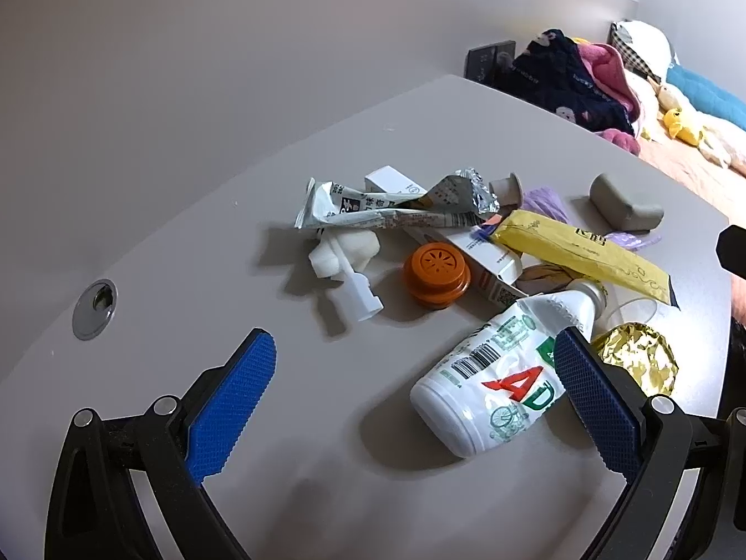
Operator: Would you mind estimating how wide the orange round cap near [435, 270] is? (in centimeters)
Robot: Approximately 4.2 cm.
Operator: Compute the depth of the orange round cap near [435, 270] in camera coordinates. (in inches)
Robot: I'd say 8.5 in.
